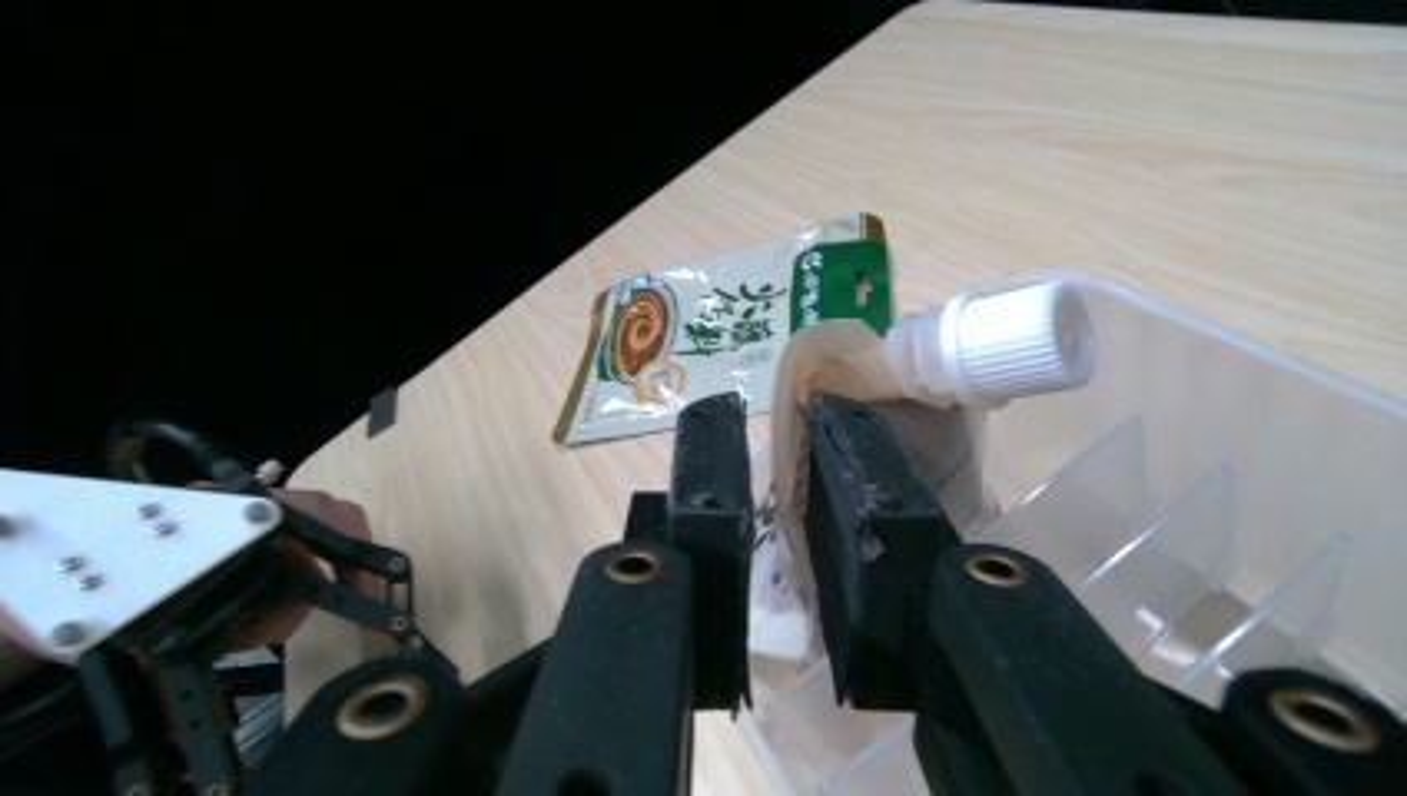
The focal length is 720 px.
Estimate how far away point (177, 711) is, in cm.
23.9
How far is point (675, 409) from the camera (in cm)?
36.6
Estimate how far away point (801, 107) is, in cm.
53.3
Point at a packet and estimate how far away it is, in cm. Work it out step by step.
Pixel: (715, 326)
Endpoints: (576, 376), (890, 291)
Span in pixels = sqrt((890 - 576)**2 + (376 - 291)**2) = 325 px
Real span ~ 18.0 cm
Distance from the camera = focal length * real span / span in pixels = 720 * 18.0 / 325 = 39.9 cm
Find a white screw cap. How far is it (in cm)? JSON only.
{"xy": [1003, 339], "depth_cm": 10.8}
